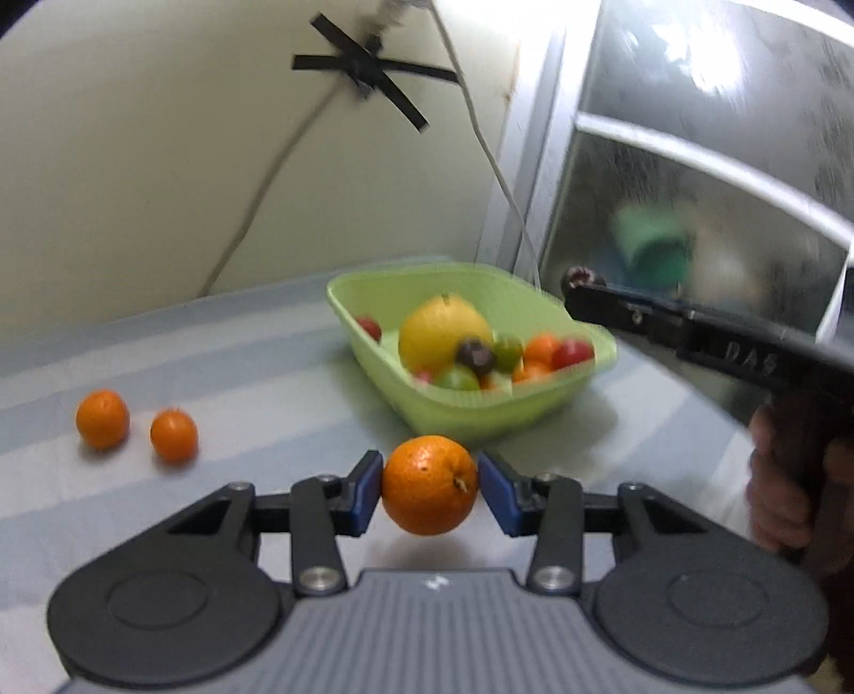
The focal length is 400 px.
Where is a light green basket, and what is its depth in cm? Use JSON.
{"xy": [389, 294], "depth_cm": 33.5}
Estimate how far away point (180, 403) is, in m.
0.24
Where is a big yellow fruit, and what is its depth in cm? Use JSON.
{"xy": [431, 336], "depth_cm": 25.9}
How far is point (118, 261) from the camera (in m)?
0.30
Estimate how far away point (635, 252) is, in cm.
50.1
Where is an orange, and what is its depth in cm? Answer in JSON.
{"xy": [428, 475], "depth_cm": 13.0}
